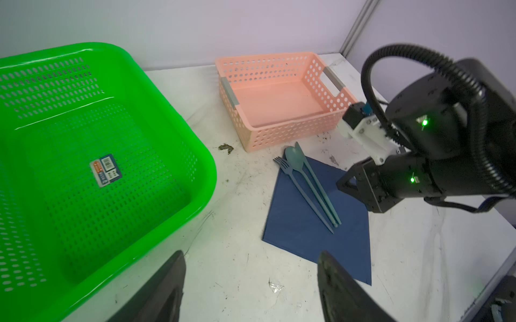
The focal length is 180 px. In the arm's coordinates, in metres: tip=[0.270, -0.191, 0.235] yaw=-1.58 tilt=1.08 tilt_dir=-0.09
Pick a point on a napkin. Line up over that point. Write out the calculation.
Napkin: pixel (307, 245)
Going straight down, the gripper lands at: (228, 283)
Offset right in the image ≈ 0.135 m
Offset up in the image ≈ 0.053 m
Image right, in the arm's axes = (cos(yaw), sin(yaw)) = (cos(-1.58), sin(-1.58)) = (-0.009, -1.000)
Image up, in the arm's axes = (-sin(yaw), cos(yaw)) = (1.000, -0.009)
Move = offset right × image right + offset up × image up = 0.135 × (-0.009, -1.000) + 0.053 × (1.000, -0.009) = (0.052, -0.135) m
Target = tip + move = (0.270, -0.191) + (0.052, -0.135) = (0.322, -0.326) m
Distance to move = √(0.052² + (-0.135)²) = 0.145 m
Already lined up (within 0.02 m)? 0.145 ≥ 0.02, so no
